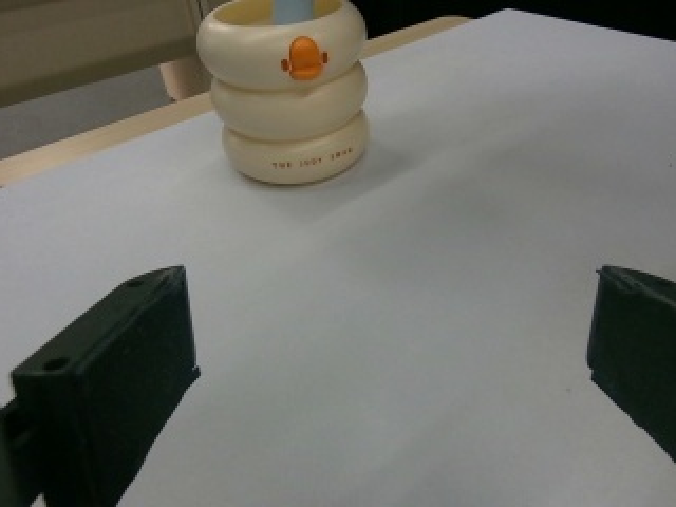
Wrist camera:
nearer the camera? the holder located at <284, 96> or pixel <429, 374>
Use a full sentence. In this photo, of the holder located at <284, 96> and pixel <429, 374>, the one closer to the camera is pixel <429, 374>.
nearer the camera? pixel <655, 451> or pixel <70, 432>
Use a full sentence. In this photo, of pixel <655, 451> and pixel <70, 432>, the one closer to the camera is pixel <70, 432>.
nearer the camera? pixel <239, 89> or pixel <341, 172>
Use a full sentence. In this photo, of pixel <239, 89> and pixel <341, 172>, the one closer to the camera is pixel <239, 89>.
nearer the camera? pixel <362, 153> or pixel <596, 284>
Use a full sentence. In this photo, of pixel <362, 153> and pixel <596, 284>, the one closer to the camera is pixel <596, 284>.
